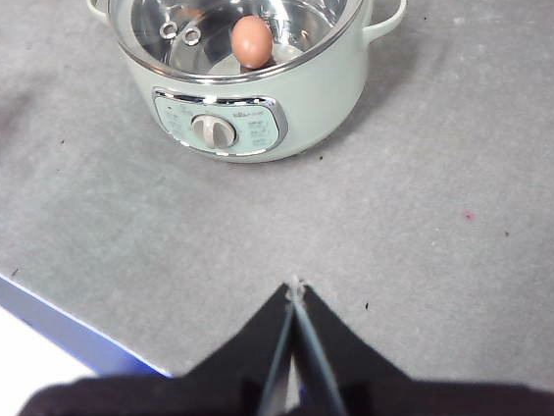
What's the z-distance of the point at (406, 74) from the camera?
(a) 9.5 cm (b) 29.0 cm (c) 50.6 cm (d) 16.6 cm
(c) 50.6 cm
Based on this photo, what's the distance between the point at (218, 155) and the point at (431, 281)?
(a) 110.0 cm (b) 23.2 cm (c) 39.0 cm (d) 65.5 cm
(b) 23.2 cm
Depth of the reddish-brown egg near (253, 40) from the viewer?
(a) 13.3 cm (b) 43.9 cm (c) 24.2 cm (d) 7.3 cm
(b) 43.9 cm
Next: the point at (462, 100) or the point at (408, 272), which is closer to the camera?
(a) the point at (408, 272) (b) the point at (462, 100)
(a) the point at (408, 272)
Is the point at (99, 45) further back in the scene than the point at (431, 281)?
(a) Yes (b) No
(a) Yes
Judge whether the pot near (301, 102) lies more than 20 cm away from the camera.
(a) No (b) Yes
(b) Yes
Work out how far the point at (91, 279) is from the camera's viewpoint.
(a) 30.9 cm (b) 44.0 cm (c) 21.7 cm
(b) 44.0 cm
